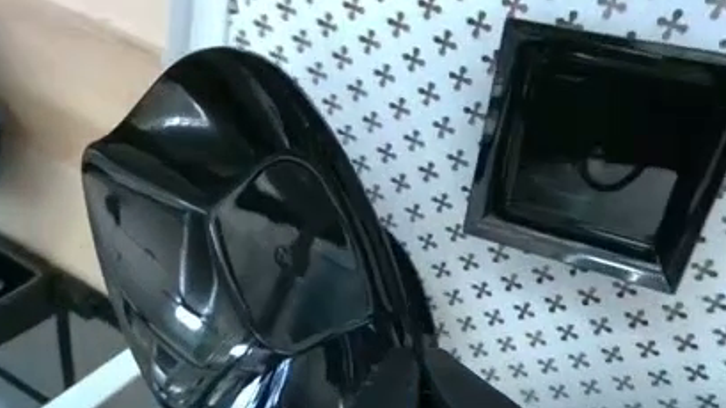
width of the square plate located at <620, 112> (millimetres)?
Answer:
61 millimetres
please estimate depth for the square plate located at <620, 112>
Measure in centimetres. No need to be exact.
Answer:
Its depth is about 15 centimetres.
